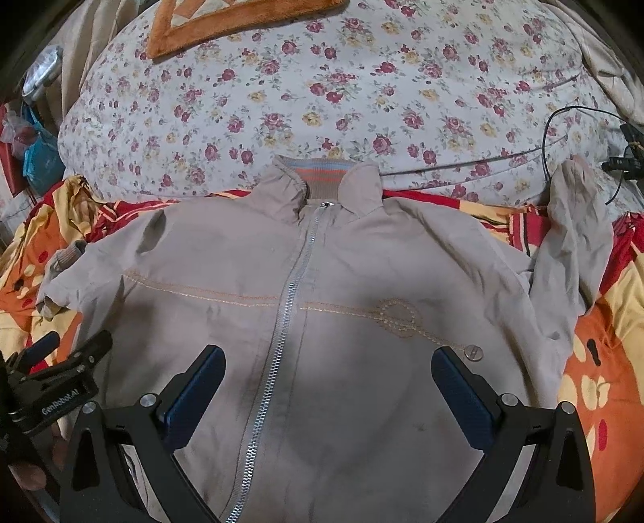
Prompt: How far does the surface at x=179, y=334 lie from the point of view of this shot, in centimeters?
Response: About 17.8 cm.

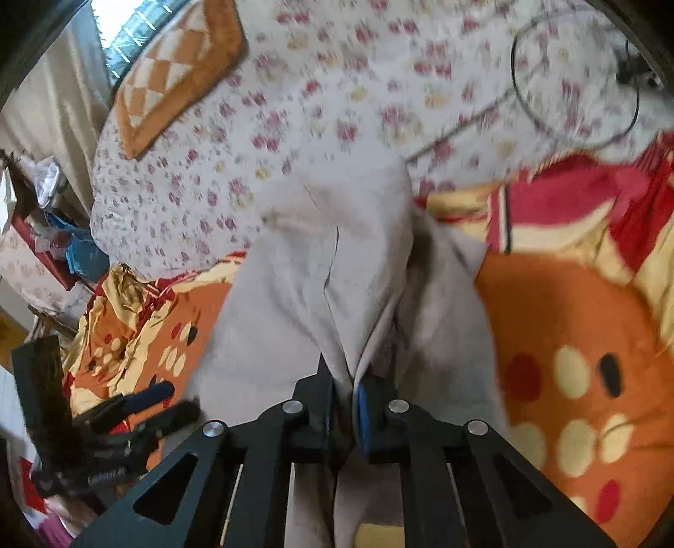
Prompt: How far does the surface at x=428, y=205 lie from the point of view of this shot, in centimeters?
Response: About 28.8 cm.

